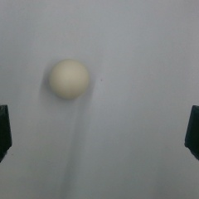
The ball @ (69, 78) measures 1.6 inches across.
